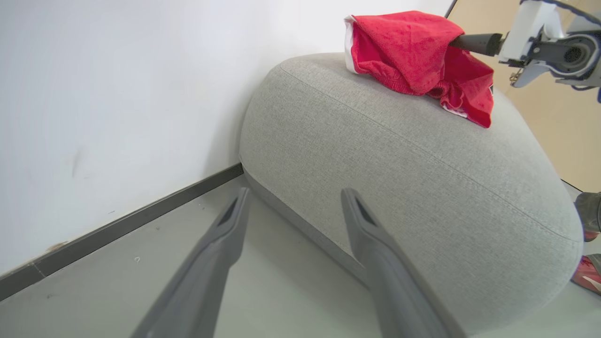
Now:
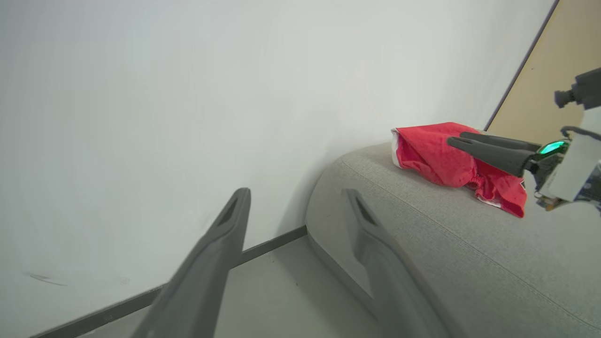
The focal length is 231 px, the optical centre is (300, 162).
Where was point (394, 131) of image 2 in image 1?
[349, 21]
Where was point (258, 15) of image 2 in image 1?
out of view
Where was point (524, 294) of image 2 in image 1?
[498, 209]
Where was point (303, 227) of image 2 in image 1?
[238, 164]
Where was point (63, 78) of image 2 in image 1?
out of view
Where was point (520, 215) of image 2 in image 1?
[486, 125]
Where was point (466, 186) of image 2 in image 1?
[429, 93]
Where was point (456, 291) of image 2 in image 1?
[420, 214]
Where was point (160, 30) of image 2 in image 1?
out of view
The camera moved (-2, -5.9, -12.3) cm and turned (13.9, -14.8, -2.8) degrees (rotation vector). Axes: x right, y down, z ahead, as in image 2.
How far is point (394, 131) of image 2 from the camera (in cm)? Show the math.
Same point in image 1: (349, 21)
Lens distortion: small
Corrected for the turn = (349, 21) rotated by (-13.9, 14.8, 2.8) degrees = (413, 84)
Shift in y = 84 - 131 = -47 px
Pixels from centre = 84 - 162 = -78 px
Depth = (focal length · move down - pixels from centre · move ahead) / shift = (231 · (-5.9) - (-78) · (-12.3)) / (-47) = (-1362.9 - 959.4) / (-47) = -2322.3 / (-47) = 49.4 cm
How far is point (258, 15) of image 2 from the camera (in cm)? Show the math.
Same point in image 1: out of view, so can't triangulate
Depth by eye ≈ 34.0 cm
